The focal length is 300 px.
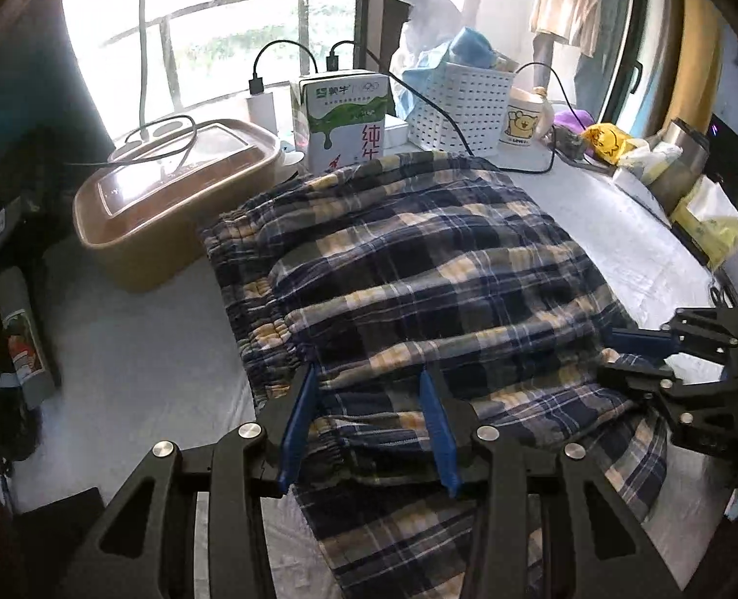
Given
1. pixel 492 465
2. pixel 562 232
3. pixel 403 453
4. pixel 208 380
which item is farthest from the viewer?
pixel 562 232

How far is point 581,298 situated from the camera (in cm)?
16.0

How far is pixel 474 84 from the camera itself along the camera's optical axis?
224mm

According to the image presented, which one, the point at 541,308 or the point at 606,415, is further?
the point at 541,308

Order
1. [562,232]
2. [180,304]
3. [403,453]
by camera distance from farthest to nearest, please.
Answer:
[562,232] > [180,304] > [403,453]

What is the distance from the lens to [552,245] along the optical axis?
0.178 meters

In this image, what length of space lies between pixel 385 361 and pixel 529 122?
1.186ft

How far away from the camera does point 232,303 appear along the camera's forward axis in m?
0.138

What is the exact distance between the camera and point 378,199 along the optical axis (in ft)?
0.543

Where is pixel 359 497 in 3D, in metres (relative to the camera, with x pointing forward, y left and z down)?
(0.101, 0.004, 0.079)

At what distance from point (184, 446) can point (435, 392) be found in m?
0.125

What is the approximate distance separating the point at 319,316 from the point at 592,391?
0.150 metres

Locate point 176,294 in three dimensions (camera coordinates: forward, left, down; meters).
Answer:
(0.171, 0.128, -0.003)

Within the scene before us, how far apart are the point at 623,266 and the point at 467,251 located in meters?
0.205

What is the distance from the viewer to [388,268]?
141 mm

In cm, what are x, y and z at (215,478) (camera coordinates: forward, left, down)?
(5.6, 3.7, 4.3)

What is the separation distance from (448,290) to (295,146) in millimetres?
170

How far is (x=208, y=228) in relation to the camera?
0.153m

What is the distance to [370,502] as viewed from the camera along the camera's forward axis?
10.0 cm

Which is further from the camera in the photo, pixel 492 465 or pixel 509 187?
pixel 509 187

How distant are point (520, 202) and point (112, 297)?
1.043 ft

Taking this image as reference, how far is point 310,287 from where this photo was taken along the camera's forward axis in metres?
0.135

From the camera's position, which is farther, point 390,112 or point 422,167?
point 390,112
